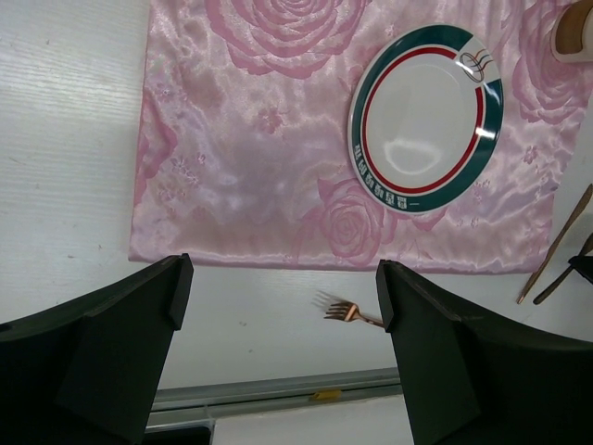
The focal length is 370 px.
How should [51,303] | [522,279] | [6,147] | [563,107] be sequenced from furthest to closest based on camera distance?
[522,279], [563,107], [51,303], [6,147]

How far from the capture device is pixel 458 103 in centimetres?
41.2

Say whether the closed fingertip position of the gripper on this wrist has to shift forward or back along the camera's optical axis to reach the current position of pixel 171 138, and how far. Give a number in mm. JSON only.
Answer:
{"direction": "forward", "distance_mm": 176}

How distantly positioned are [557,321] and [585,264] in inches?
6.70

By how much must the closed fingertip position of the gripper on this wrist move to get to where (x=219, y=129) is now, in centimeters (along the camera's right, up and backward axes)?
(-6.6, 10.6, -18.8)

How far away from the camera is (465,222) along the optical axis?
1.572ft

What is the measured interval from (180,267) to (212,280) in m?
0.247

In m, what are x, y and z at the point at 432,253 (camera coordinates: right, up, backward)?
(0.175, -0.036, -0.469)

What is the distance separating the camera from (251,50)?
0.323 m

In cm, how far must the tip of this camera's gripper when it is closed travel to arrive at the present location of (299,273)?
27.5

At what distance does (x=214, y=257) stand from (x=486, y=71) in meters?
0.366

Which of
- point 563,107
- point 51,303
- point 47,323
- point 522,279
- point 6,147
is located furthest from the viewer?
point 522,279

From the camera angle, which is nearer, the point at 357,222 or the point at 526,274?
the point at 357,222

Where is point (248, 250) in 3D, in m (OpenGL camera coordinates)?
(-0.051, -0.026, -0.386)

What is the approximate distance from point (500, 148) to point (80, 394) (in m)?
0.505

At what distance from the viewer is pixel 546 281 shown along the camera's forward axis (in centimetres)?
58.3

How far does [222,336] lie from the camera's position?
1.359 feet

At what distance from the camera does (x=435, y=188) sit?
43.8 centimetres

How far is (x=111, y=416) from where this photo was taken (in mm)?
94

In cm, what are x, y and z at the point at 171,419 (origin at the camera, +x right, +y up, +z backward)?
(-14.7, -22.9, -42.6)

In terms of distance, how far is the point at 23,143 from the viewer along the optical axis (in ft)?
0.956

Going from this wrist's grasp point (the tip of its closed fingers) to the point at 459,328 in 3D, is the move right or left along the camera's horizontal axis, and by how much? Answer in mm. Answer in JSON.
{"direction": "right", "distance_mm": 42}

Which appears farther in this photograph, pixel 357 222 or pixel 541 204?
pixel 541 204

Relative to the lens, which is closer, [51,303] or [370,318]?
[51,303]

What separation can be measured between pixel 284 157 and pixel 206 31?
5.17 inches

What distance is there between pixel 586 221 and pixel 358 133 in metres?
0.442

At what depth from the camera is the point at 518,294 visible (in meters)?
0.571
